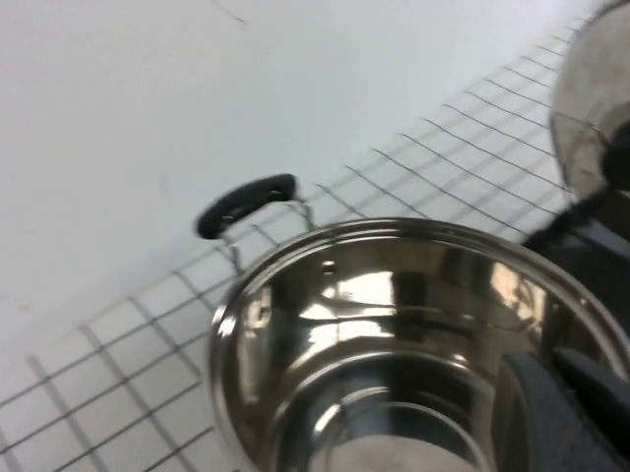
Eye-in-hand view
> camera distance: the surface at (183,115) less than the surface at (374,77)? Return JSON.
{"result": true}
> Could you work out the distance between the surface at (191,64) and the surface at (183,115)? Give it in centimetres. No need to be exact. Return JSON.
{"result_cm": 4}
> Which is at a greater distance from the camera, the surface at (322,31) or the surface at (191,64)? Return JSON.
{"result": "surface at (322,31)"}
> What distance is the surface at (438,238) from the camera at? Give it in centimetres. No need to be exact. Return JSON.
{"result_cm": 40}
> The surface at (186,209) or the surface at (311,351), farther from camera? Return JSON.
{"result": "surface at (186,209)"}
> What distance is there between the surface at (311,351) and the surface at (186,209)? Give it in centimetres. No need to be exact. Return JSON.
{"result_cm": 19}
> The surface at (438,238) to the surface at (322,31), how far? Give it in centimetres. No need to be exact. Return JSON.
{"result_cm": 25}
